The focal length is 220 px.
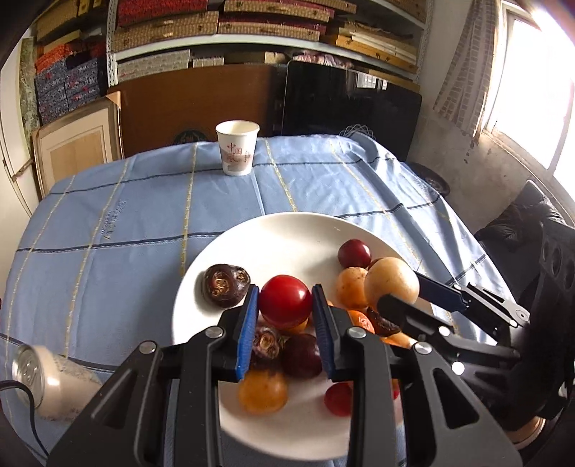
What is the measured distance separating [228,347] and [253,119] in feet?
3.896

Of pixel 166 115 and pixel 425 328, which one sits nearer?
pixel 425 328

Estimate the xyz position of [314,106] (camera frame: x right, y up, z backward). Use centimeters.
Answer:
(15.6, 68.2, -101.0)

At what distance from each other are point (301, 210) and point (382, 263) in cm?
18.9

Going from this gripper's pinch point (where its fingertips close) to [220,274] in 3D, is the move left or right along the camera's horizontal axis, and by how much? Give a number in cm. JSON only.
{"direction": "left", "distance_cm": 5.8}

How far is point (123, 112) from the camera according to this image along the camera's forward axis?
763 millimetres

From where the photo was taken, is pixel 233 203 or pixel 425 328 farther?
pixel 233 203

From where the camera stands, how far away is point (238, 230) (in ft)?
0.765

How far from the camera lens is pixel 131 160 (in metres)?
0.377

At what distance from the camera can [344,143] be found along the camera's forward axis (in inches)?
20.27

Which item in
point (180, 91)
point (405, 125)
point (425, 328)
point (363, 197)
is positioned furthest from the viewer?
point (405, 125)

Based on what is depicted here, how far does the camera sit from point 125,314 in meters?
0.180

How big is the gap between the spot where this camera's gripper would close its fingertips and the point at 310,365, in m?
0.067

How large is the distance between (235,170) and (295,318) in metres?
0.309

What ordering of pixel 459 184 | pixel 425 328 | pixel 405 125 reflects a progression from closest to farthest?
pixel 425 328, pixel 459 184, pixel 405 125

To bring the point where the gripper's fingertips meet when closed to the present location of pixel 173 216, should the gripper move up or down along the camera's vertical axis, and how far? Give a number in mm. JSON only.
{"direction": "up", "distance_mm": 64}

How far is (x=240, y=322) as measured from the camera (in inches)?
3.43

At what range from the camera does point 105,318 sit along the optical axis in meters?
0.169

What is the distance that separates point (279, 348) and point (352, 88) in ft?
4.177

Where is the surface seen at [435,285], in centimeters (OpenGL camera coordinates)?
(11.8, -3.8, -14.1)

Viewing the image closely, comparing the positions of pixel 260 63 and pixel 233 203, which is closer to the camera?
pixel 233 203

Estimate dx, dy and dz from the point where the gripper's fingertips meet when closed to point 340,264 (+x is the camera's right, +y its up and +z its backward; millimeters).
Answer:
(66, 2, -124)

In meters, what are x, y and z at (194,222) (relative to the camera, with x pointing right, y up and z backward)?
(-0.122, 0.019, -0.284)

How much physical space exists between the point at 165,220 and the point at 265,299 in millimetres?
234

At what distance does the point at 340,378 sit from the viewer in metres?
0.065

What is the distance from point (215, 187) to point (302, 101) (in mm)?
904

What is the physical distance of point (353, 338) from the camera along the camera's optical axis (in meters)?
0.074
